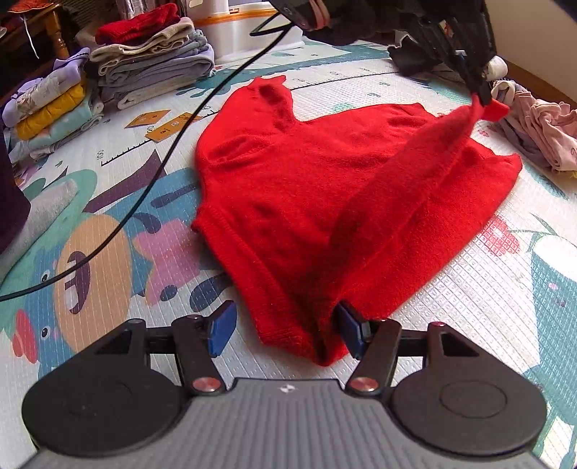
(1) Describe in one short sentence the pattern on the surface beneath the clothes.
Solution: It has colorful plant and fruit-like shapes with speckled markings on a white background.
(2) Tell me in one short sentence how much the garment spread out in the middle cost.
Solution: The photo doesn't show what the garment cost, so I can't tell.
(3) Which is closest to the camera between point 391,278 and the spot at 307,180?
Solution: point 391,278
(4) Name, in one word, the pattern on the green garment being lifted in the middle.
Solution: Red
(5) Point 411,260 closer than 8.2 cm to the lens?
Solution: no
